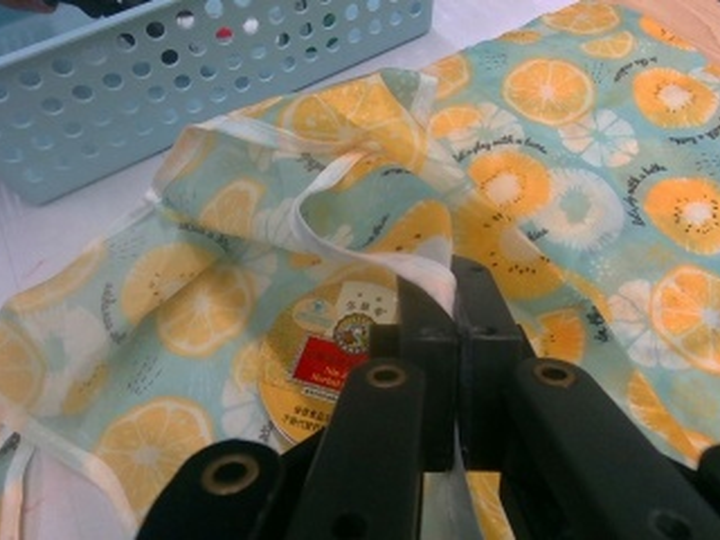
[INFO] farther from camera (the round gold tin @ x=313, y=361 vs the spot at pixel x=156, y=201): the spot at pixel x=156, y=201
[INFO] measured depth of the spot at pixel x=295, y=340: 20 centimeters
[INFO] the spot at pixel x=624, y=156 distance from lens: 25 centimeters
